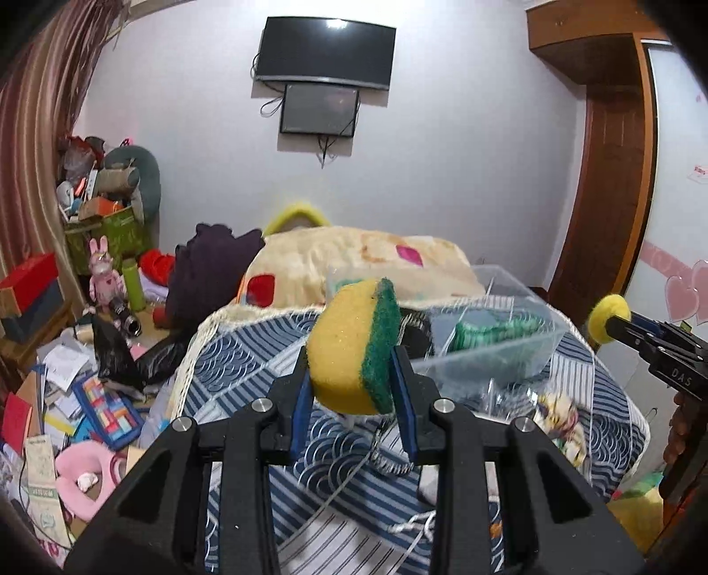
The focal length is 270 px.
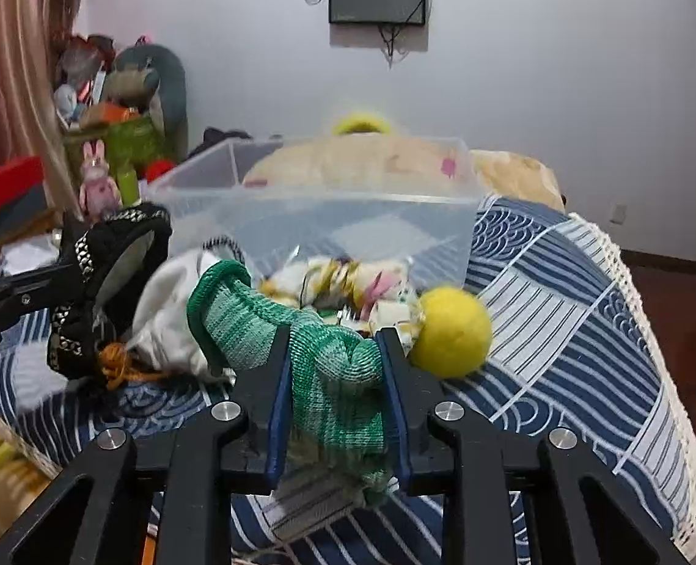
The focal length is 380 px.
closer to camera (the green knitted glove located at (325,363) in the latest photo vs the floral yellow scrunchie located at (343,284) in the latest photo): The green knitted glove
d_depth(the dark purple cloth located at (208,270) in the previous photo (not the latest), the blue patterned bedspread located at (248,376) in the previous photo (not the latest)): 37.3cm
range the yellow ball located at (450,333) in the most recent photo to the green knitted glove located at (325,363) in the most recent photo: 9.1cm
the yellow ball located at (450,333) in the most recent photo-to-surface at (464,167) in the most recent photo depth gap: 12.1cm
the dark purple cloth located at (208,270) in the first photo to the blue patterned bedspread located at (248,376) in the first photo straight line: 47.8cm
